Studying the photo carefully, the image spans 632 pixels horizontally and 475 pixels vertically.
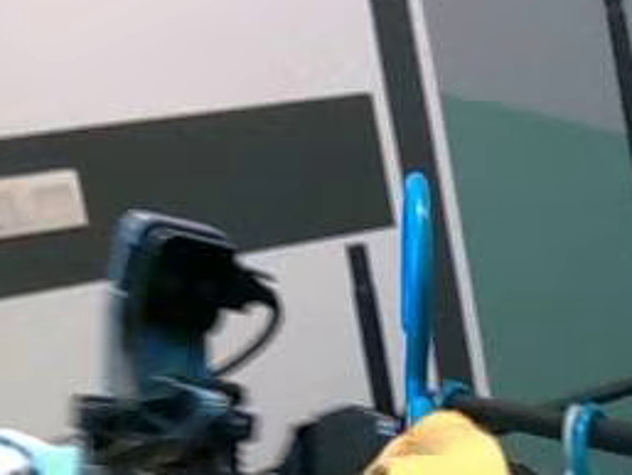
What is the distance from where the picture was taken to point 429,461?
9.4 centimetres

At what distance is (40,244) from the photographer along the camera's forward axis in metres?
1.303

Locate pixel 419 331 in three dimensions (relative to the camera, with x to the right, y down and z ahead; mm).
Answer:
(24, 21, 225)

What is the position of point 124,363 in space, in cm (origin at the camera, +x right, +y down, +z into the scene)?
(-8.5, 5.6, 44.1)

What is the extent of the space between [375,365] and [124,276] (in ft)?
0.897

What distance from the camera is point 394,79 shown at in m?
1.434

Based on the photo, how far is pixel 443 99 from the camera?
56.80 inches

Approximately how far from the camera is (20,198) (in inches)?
51.11

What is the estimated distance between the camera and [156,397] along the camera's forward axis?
0.439 m

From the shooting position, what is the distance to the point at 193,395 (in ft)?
1.445

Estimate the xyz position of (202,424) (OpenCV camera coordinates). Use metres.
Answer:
(-0.051, 0.083, 0.439)

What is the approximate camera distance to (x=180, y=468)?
0.445 m

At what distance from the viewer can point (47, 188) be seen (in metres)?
1.306
